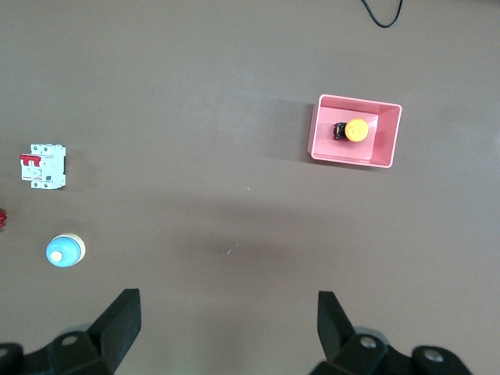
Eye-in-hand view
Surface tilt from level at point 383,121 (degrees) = 83
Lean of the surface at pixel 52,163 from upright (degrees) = 7
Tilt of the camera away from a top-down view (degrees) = 8
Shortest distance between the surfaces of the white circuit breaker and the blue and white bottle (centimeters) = 9.0
